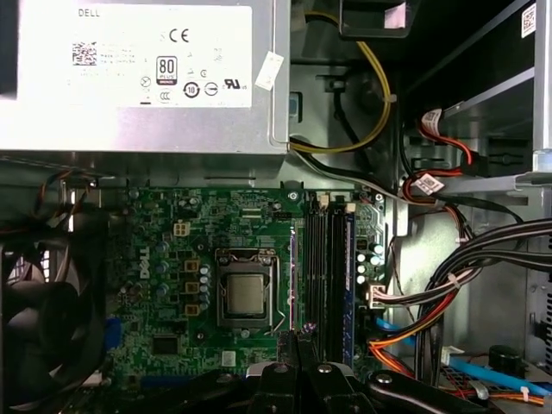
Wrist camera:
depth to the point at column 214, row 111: 143 mm
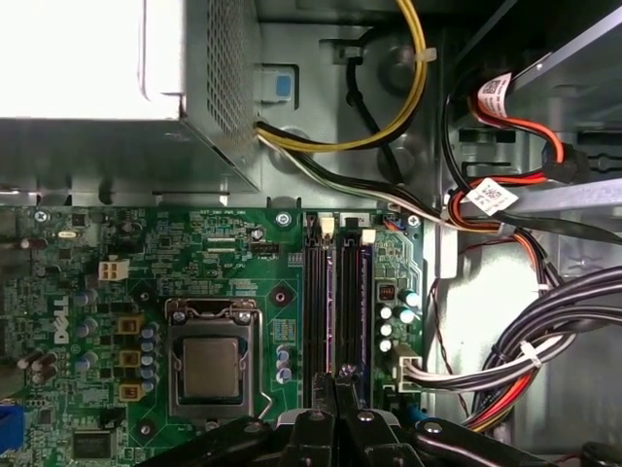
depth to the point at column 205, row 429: 211 mm
